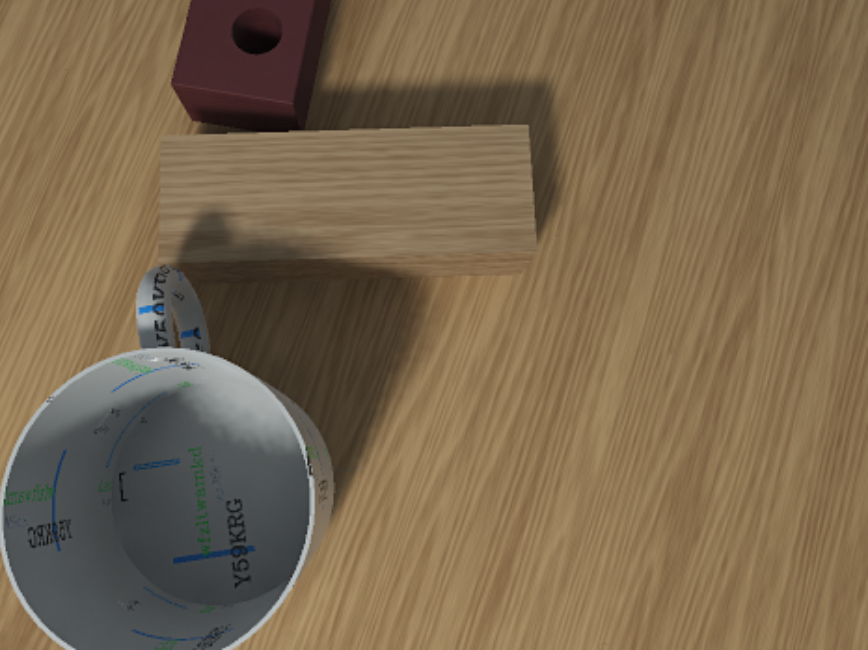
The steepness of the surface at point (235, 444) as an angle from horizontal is 0 degrees.
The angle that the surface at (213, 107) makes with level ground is 90 degrees.
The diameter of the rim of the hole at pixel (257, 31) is 2 centimeters.
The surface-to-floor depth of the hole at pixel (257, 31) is 3 centimeters.
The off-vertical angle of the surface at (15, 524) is 0 degrees.
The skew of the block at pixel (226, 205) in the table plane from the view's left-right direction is 2 degrees.
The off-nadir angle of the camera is 9 degrees.
